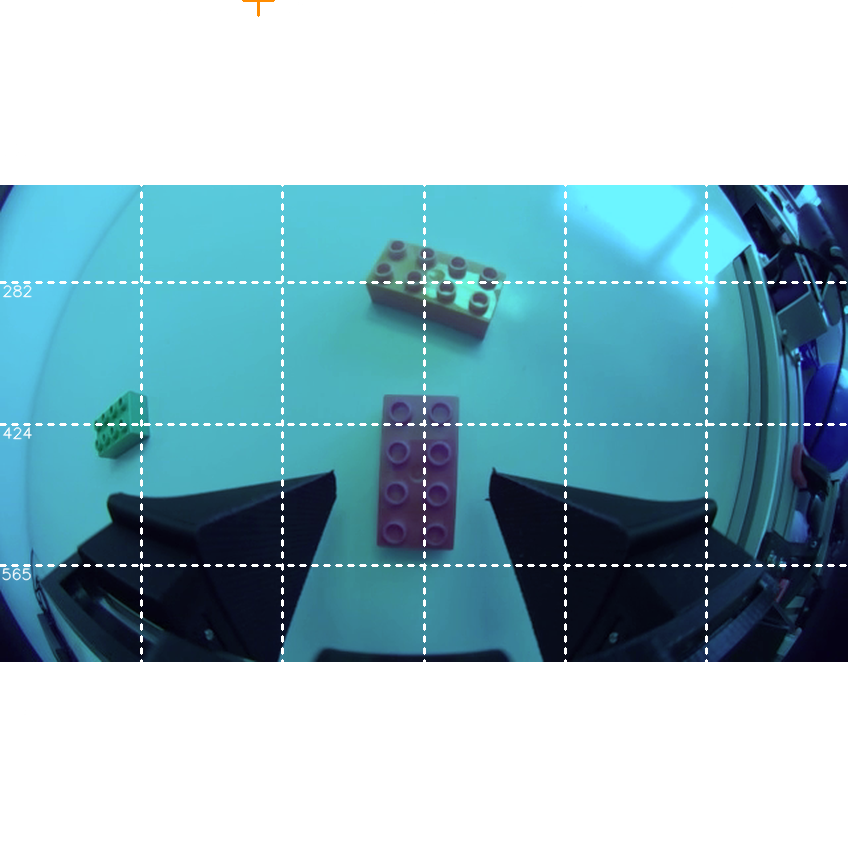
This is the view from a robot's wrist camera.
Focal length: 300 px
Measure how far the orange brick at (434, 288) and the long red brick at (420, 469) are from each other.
0.081 metres

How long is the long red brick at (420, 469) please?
0.062 metres

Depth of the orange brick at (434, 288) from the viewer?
0.133 metres

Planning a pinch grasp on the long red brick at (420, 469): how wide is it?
0.030 metres

